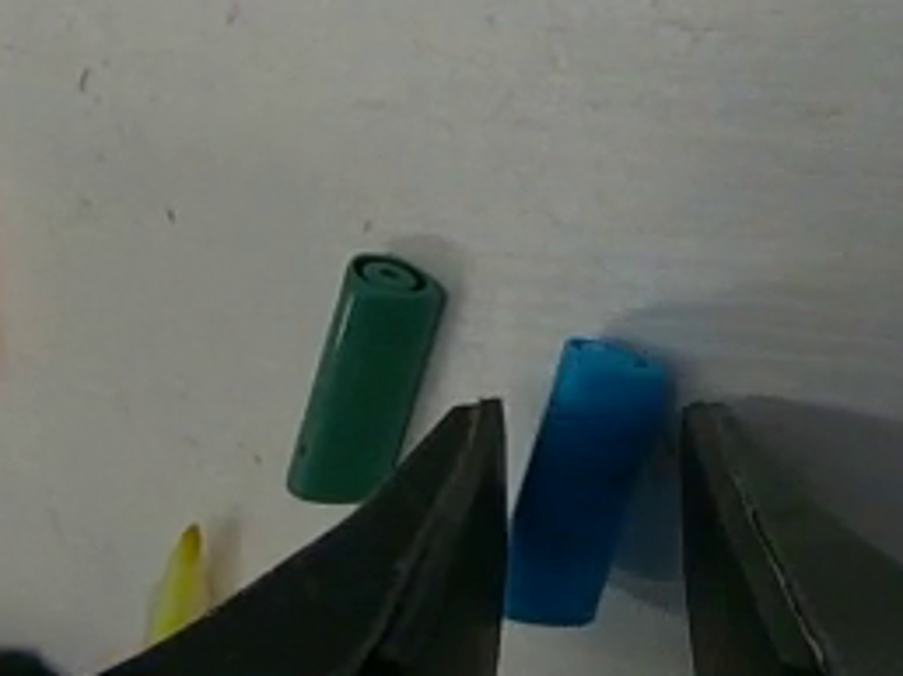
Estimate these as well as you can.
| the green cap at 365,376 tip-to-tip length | 0.03m |
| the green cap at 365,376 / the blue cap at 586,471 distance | 0.03m |
